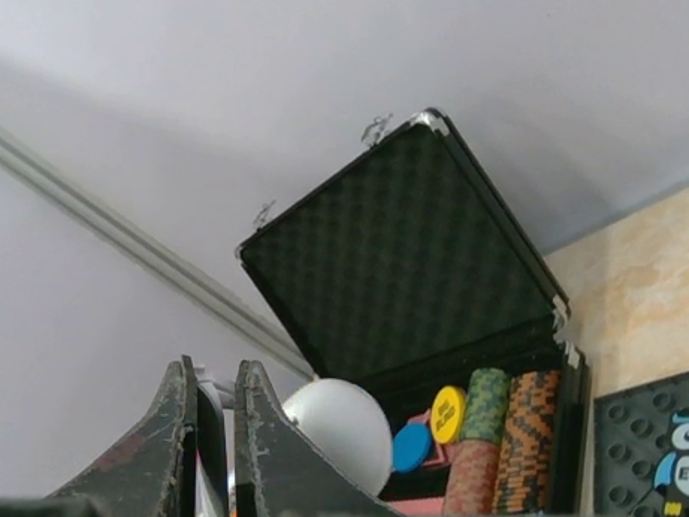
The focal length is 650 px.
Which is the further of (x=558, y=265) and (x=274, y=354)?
(x=274, y=354)

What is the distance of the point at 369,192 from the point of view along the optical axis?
59.9 centimetres

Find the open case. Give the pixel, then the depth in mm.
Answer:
(399,259), 617 mm

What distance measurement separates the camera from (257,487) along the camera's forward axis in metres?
0.078

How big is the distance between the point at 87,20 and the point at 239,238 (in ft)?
1.027

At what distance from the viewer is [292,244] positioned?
0.679 meters

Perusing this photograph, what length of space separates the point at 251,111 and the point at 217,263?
0.255 meters

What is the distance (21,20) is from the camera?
66.1 centimetres

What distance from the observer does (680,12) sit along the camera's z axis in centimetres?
53.8

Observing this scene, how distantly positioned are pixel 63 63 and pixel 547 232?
1.819ft

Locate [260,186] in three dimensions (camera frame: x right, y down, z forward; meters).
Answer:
(-0.100, -0.085, 0.757)

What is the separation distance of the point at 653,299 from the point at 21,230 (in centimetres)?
68.4

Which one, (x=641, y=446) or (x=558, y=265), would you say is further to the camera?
(x=558, y=265)

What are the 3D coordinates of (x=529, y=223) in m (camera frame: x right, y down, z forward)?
(0.187, -0.035, 0.710)

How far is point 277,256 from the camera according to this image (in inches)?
27.48

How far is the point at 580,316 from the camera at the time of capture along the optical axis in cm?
59.7

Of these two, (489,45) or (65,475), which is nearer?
(489,45)

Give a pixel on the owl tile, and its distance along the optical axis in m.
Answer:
[638,477], 0.443 m

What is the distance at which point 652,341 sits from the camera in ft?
1.709
